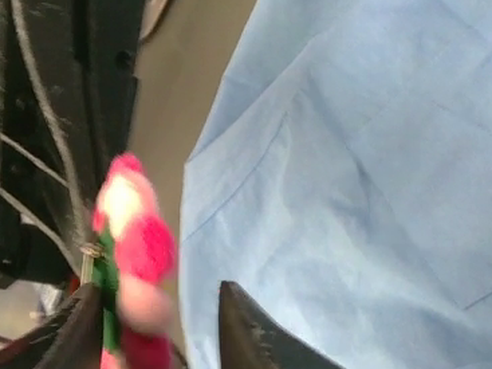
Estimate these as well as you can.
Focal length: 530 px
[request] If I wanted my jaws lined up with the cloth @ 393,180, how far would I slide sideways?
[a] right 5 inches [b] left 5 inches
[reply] a
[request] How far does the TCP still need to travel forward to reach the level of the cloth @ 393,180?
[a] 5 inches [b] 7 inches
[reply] a
